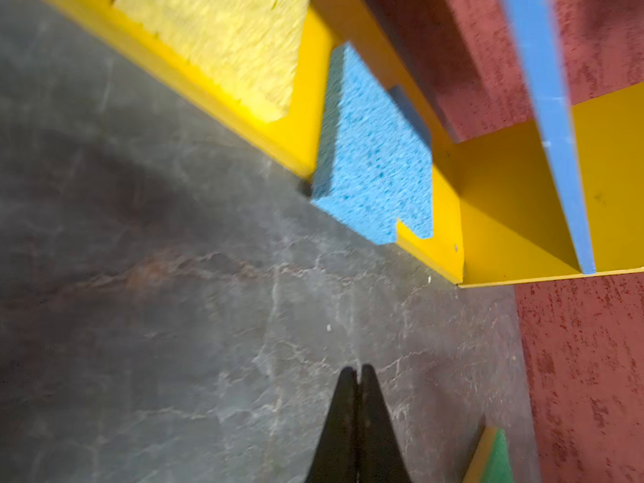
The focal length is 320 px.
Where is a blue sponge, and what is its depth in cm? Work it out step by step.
Location: (372, 178)
Endpoints: (372, 75), (372, 241)
Span in the image = 241 - 75 = 166 px
Physical span ≈ 12.4 cm
Depth = focal length × physical span / span in the image = 320 × 12.4 / 166 = 23.9 cm
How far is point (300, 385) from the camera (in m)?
0.17
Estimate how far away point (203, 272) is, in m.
0.14
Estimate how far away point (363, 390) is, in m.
0.08
